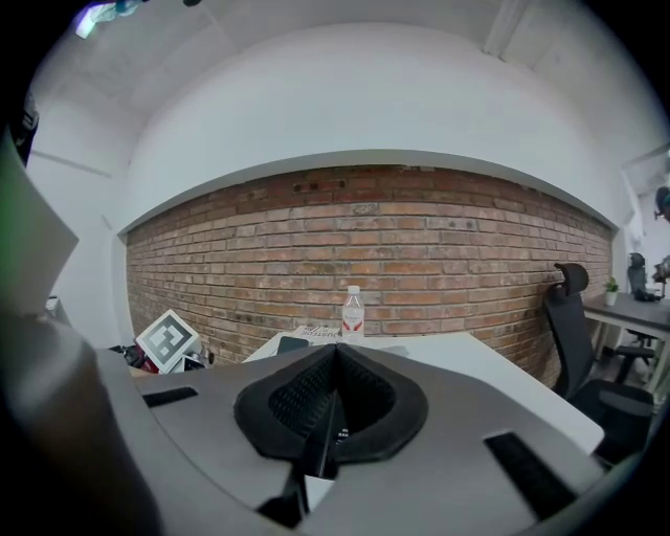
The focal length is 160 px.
- Pick the nearer of the spot at pixel [479, 272] and the spot at pixel [197, 269].
- The spot at pixel [479, 272]
- Range to the spot at pixel [249, 245] in mm? No need to be exact.
- About 683 mm
- How far is the spot at pixel [431, 202] from where the picture was taken in mm? No need to be exact.
- About 567 mm
